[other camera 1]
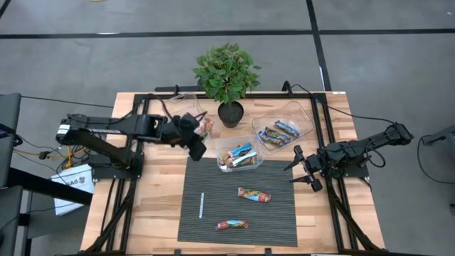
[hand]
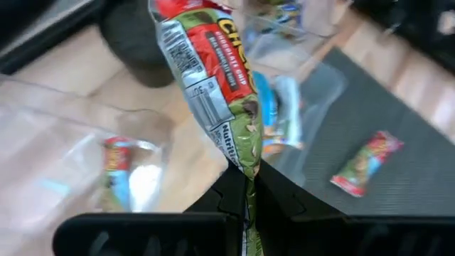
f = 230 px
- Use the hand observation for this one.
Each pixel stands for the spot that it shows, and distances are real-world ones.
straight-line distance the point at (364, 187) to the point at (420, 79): 12 in.
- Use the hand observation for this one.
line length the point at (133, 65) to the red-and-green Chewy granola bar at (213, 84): 9 in.
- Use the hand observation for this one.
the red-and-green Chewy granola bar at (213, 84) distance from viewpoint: 3 in.
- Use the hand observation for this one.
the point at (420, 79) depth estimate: 19 in.
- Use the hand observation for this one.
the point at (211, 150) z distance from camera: 14 in.
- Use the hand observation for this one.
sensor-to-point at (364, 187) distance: 14 in.
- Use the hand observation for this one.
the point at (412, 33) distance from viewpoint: 20 in.
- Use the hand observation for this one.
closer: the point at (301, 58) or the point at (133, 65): The point at (133, 65).
